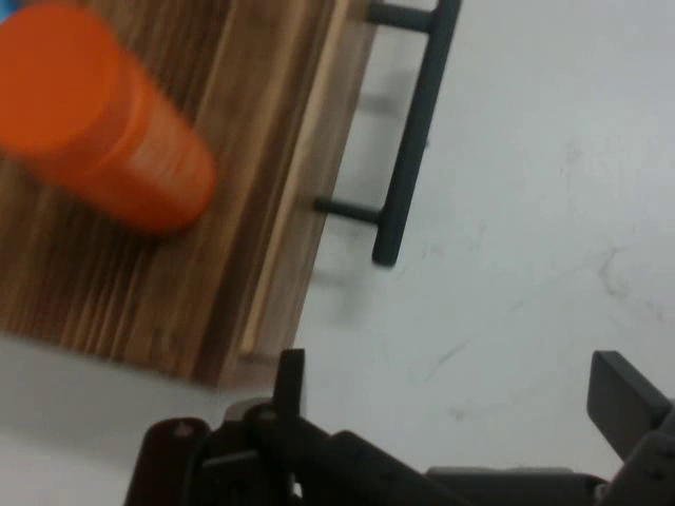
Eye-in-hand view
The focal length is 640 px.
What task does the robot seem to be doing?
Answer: Reaching for a handle
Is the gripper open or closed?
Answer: The gripper is open.
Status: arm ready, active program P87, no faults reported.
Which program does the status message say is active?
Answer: The active program is P87.
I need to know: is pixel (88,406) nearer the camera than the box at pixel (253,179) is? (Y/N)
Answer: N
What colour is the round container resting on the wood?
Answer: The container is orange.
